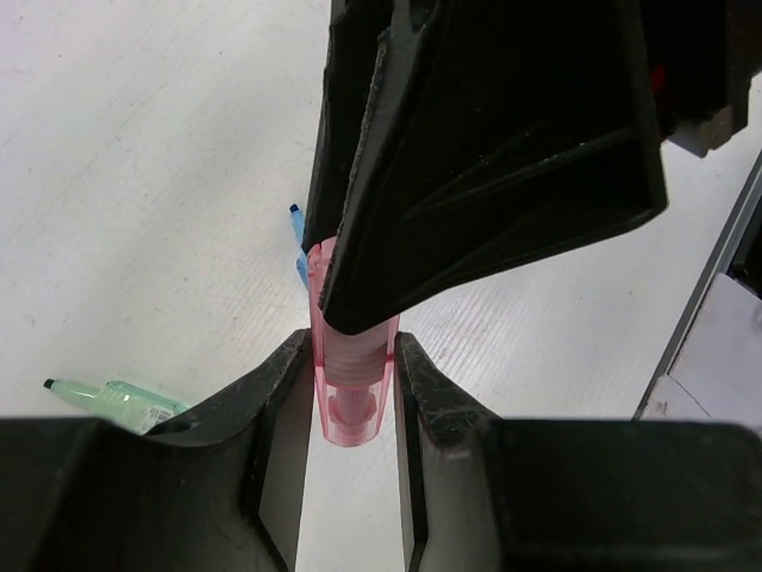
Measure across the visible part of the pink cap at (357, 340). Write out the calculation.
Real span: about 2.4 cm
Opposite edges: (313, 344), (393, 338)
Span in the image = sqrt((393 - 313)^2 + (344 - 338)^2) = 80 px
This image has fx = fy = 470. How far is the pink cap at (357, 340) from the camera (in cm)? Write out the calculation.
Distance = focal length * real span / span in the image = 470 * 2.4 / 80 = 14.1 cm
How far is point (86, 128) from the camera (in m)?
0.291
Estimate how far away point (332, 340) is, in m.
0.133
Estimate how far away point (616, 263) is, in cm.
32.9
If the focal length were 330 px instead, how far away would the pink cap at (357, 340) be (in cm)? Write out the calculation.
Distance = focal length * real span / span in the image = 330 * 2.4 / 80 = 9.9 cm
